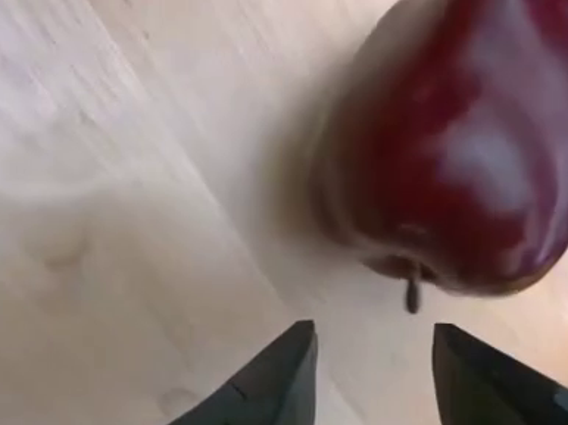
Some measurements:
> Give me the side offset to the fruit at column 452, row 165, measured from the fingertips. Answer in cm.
Right by 1.4 centimetres
